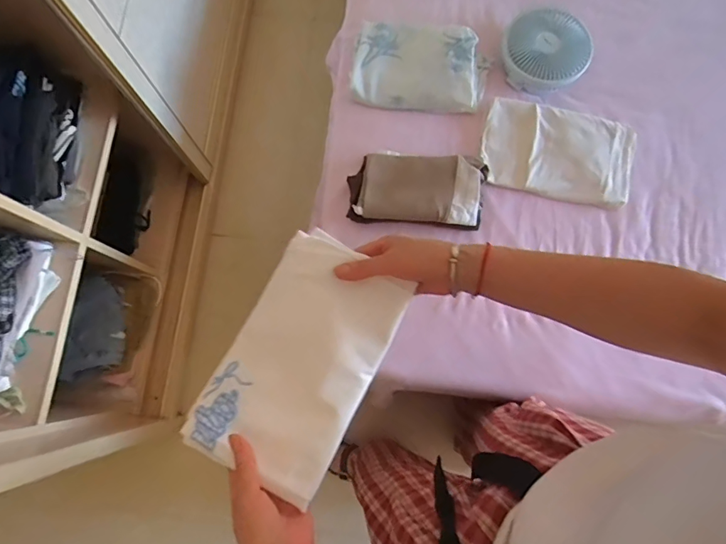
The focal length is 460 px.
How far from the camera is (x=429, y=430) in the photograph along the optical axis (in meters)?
1.19

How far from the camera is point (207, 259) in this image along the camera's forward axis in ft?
4.45

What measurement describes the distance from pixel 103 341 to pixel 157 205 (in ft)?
1.30

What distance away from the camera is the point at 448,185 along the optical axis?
2.979 ft

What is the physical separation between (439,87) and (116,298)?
0.91 meters

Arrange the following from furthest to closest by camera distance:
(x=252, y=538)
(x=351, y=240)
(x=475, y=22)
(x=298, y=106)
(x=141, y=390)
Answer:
1. (x=298, y=106)
2. (x=141, y=390)
3. (x=475, y=22)
4. (x=351, y=240)
5. (x=252, y=538)

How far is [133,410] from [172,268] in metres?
0.39

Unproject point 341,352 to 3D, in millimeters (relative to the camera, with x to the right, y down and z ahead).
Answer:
(-21, 82, 466)

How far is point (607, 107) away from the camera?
3.291ft

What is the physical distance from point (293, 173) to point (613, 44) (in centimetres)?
97.8

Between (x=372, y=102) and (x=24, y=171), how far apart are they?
66.7 centimetres

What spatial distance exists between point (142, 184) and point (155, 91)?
1.148ft

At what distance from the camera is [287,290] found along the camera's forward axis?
1.556 feet

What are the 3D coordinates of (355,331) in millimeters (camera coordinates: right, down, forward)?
(-8, 62, 472)

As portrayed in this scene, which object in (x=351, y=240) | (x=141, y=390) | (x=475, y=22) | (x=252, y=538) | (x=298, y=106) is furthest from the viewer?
(x=298, y=106)

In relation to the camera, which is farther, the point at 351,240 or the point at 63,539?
the point at 63,539

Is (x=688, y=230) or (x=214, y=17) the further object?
(x=214, y=17)

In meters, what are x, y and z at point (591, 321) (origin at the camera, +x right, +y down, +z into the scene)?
(0.205, 0.044, 0.414)

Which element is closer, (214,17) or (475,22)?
(475,22)

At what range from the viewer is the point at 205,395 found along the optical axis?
46.3 cm

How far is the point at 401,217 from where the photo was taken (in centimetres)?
87.5

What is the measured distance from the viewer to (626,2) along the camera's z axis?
3.479ft

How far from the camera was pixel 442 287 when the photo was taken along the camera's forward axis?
46.7 cm
